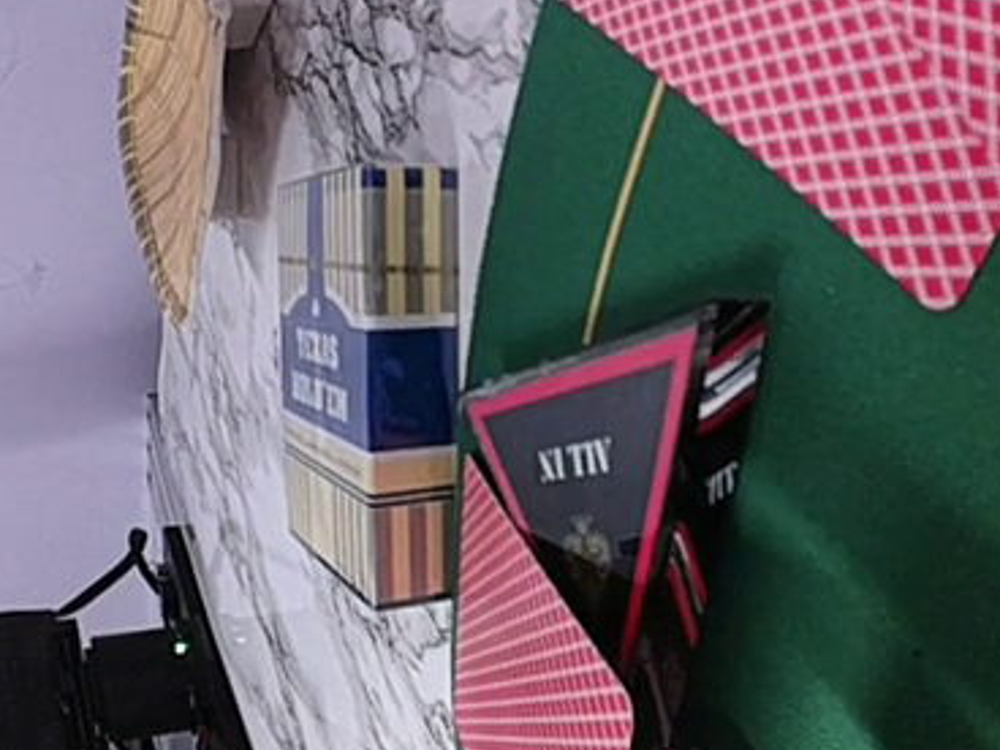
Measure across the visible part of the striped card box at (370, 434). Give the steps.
Actual size ~ 8.7 cm
Endpoints: (366, 166), (374, 604)
Size in the image = sqrt((374 - 366)**2 + (604 - 166)**2) = 438 px
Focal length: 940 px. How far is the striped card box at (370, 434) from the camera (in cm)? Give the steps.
Distance from the camera = focal length * actual size / size in the image = 940 * 8.7 / 438 = 18.7 cm
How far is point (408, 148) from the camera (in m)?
0.207
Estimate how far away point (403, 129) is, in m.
0.209
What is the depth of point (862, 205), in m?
0.096
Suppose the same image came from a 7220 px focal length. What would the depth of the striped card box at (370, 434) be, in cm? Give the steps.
Distance from the camera = focal length * actual size / size in the image = 7220 * 8.7 / 438 = 143.4 cm
